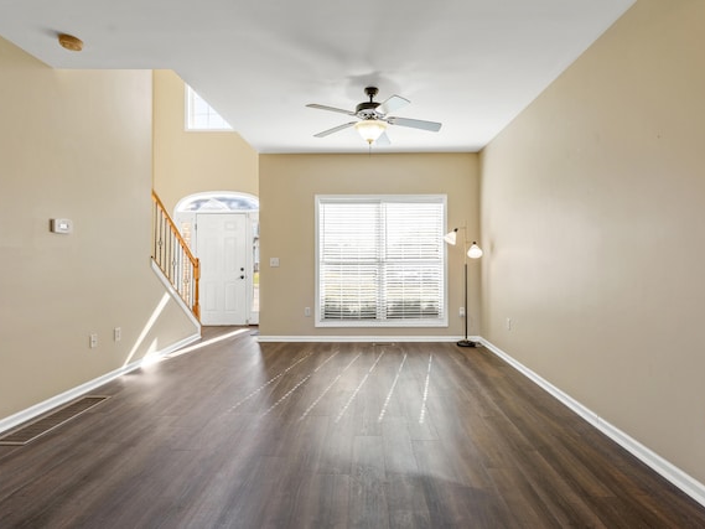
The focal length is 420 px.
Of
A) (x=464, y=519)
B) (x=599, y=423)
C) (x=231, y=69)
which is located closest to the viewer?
(x=464, y=519)

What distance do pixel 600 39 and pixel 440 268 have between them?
3.49 m

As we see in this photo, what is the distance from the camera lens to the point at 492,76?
136 inches

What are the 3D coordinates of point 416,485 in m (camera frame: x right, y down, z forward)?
(0.33, 1.13, 2.14)

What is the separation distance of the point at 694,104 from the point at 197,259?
6.65 metres

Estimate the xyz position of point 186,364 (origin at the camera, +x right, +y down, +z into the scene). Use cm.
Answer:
(-184, 111, 468)

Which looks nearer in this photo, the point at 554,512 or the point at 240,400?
the point at 554,512

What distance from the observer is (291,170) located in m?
5.91

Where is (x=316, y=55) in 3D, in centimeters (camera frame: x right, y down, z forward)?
(-27, -155, 310)

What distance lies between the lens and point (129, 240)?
14.6 feet

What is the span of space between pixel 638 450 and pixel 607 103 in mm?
2160

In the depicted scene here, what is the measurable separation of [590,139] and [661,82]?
2.30 feet

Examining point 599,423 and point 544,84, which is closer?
point 599,423

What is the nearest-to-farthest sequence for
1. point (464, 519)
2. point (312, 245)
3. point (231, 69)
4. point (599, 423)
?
point (464, 519) < point (599, 423) < point (231, 69) < point (312, 245)

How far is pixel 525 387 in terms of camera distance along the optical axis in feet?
12.3

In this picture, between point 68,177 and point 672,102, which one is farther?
point 68,177

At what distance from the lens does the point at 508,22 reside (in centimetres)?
267

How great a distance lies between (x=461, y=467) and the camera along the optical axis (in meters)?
2.31

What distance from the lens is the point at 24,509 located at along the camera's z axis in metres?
1.97

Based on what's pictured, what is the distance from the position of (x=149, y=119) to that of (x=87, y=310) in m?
2.33

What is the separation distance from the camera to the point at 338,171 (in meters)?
5.90

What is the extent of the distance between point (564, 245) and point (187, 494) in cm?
308

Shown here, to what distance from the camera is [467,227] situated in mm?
5861
